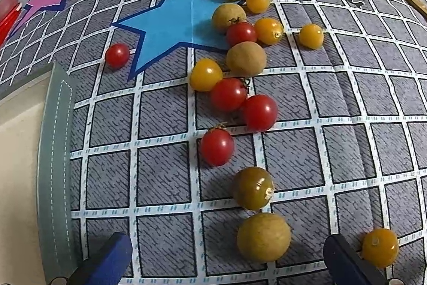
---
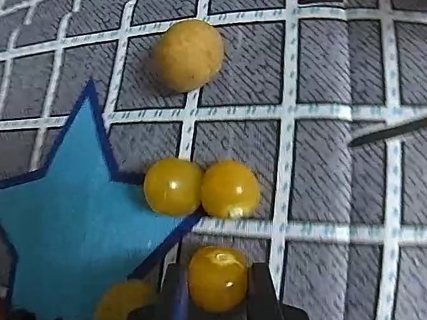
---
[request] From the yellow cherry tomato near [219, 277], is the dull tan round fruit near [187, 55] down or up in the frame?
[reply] Up
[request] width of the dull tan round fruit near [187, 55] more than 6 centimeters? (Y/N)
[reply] N
